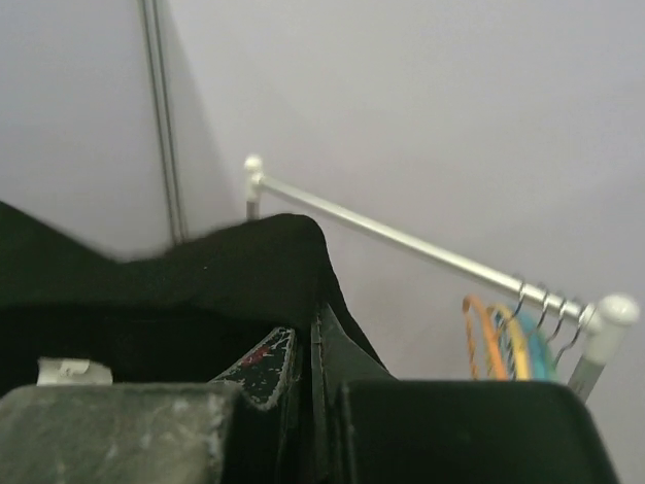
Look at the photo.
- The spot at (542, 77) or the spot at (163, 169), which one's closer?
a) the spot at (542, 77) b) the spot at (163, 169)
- a) the spot at (542, 77)
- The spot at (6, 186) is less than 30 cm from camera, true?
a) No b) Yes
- a) No
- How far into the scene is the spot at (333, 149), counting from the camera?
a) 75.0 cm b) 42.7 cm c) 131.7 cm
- a) 75.0 cm
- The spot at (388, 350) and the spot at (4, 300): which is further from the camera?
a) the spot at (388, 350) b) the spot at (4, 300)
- a) the spot at (388, 350)
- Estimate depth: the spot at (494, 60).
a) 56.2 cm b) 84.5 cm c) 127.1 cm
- a) 56.2 cm
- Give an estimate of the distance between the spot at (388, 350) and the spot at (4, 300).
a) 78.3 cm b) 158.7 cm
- a) 78.3 cm
